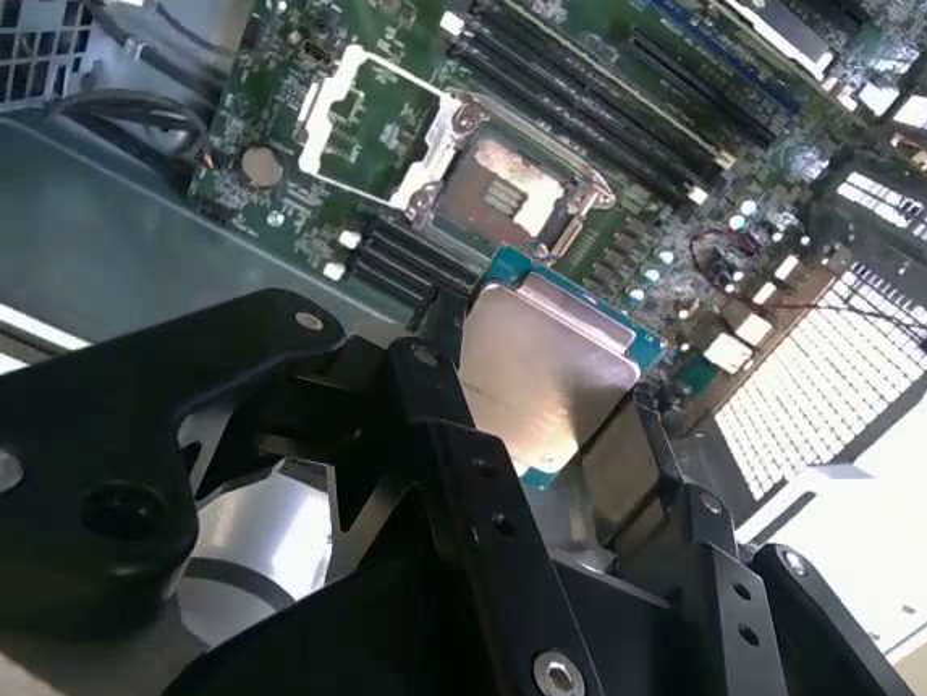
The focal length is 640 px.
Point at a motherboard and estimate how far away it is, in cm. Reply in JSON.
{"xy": [400, 138], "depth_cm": 32.5}
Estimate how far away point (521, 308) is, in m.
0.132
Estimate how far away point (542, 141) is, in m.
0.325
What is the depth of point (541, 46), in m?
0.303
